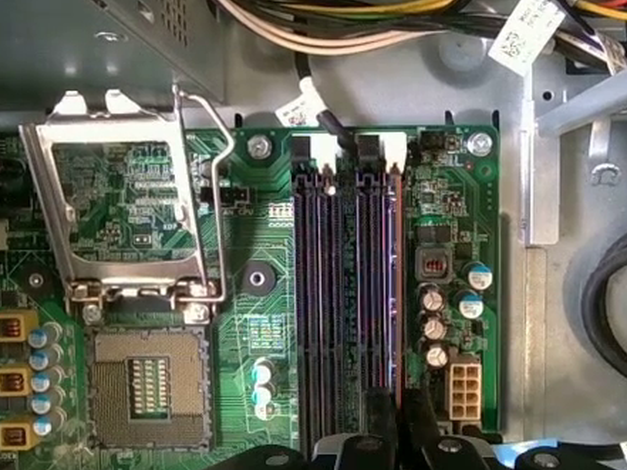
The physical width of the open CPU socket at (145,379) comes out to thirty-nine millimetres.
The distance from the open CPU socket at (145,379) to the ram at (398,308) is eighty-nine millimetres.
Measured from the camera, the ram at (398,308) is one hundred seventy-one millimetres away.
